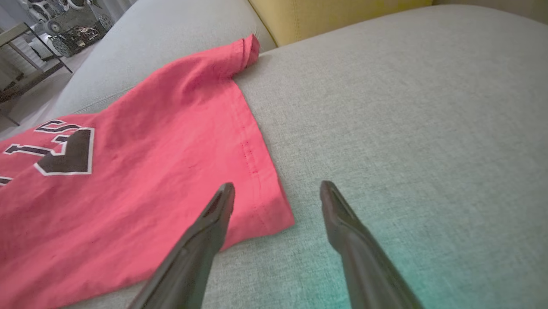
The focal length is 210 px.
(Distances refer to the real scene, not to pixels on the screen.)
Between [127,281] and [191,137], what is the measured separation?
11.6 centimetres

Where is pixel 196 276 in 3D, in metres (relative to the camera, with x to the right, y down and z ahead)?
(-0.024, 0.038, 0.064)

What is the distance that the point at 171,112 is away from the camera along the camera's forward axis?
22.0 centimetres

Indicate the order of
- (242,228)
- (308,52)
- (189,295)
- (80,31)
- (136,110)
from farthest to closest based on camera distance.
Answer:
(80,31), (308,52), (136,110), (242,228), (189,295)

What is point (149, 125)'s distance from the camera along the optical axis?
0.20 m

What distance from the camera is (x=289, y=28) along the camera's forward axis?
428 millimetres

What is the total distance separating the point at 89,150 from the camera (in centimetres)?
17.7

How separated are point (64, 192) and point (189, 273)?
6.76 inches

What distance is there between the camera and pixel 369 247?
6.8cm

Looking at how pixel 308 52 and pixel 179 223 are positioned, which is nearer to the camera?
pixel 179 223

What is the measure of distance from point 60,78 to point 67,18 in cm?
96.8

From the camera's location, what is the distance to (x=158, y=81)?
218mm

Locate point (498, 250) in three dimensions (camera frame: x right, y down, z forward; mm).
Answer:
(112, 47, 97)

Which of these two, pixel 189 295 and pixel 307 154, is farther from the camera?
pixel 307 154

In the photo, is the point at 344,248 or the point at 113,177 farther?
the point at 113,177

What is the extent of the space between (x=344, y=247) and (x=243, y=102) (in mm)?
171

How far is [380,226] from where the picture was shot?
0.12 metres

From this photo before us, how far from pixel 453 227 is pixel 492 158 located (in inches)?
2.28

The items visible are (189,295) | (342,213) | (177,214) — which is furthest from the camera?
(177,214)

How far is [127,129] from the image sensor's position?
0.19 metres

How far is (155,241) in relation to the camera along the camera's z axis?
0.436 feet

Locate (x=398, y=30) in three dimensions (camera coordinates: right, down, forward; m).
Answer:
(0.151, -0.149, 0.264)

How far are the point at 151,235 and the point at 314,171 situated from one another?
0.12m
